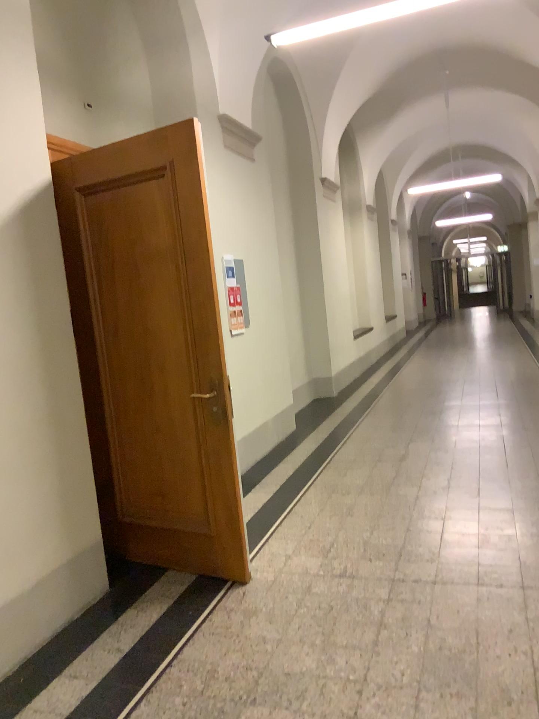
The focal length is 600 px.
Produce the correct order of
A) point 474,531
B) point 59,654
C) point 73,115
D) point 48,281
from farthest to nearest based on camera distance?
point 73,115 > point 474,531 > point 48,281 > point 59,654

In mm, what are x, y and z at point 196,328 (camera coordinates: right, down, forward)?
(-368, -118, 3053)

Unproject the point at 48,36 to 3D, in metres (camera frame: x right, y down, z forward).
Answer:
(-1.33, -1.90, 3.59)

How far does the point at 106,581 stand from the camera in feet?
10.5

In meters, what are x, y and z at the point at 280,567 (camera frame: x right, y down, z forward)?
(0.07, 1.16, 3.20)

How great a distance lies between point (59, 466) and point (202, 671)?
1.16 metres

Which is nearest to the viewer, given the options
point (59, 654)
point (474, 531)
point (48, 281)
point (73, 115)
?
point (59, 654)

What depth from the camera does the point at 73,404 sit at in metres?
3.03

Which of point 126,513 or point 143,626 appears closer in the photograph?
point 143,626

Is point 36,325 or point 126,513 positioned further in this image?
point 126,513

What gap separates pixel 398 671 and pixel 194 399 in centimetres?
157

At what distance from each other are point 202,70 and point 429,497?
3688 millimetres

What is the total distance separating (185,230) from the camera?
299 cm

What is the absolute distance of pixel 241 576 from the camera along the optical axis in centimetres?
311

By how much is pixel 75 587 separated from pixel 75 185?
2.16 metres

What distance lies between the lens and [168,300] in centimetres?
314

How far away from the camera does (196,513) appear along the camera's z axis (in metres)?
3.26

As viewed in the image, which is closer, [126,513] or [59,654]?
[59,654]

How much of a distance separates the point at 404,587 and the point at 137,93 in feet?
12.8

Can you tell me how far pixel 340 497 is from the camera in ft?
13.6

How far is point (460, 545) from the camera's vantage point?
3.23 meters

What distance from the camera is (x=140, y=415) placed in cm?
338

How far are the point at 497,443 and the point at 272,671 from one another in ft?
10.7
